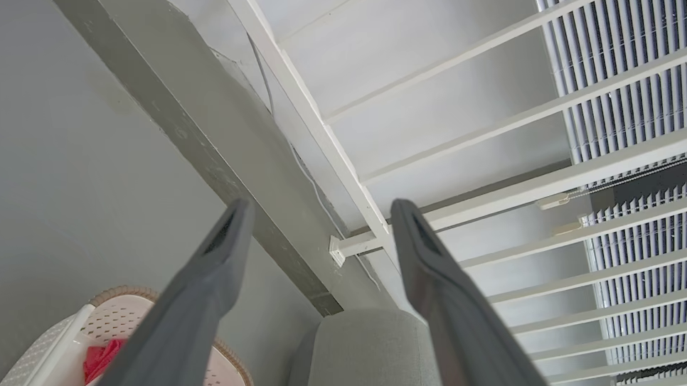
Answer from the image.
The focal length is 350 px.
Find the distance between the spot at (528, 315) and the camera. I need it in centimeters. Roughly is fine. Around 127 cm
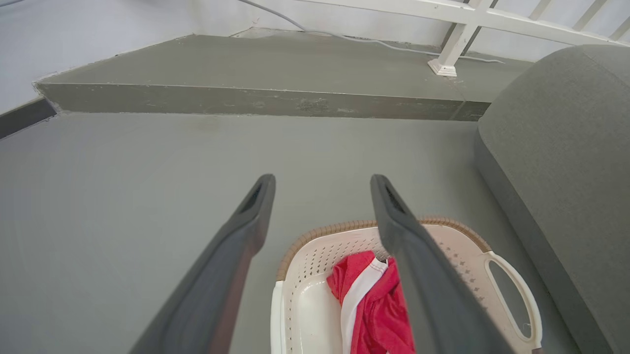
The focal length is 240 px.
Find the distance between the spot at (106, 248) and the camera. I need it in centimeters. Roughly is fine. Around 37 cm
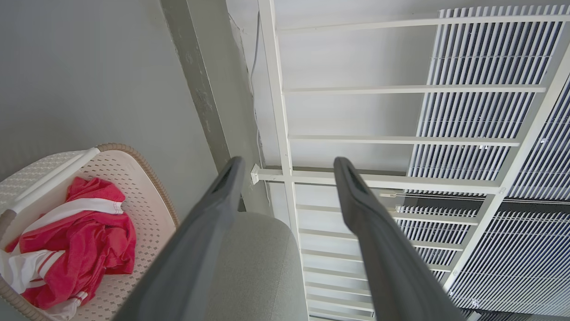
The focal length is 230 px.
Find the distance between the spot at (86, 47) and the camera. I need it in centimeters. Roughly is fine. Around 39 cm
